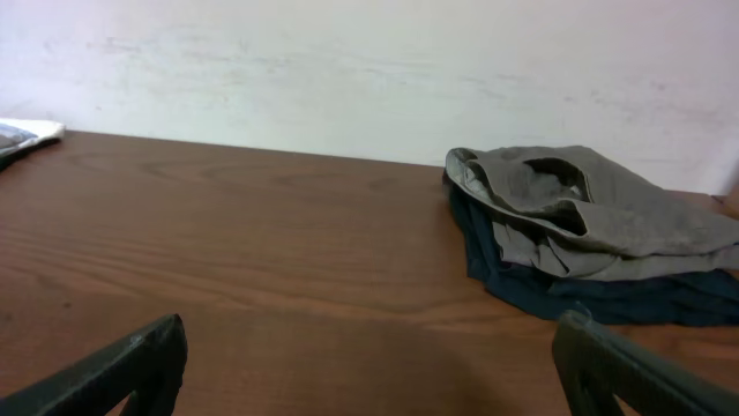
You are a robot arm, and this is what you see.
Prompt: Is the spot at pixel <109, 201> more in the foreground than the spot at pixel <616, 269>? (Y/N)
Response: N

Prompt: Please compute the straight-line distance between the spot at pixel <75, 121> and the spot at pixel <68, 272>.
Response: ~40.4 cm

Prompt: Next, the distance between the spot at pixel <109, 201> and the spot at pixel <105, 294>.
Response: ~17.2 cm

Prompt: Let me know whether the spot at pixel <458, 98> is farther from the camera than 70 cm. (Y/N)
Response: N

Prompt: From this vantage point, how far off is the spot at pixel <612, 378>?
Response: ~7.2 cm

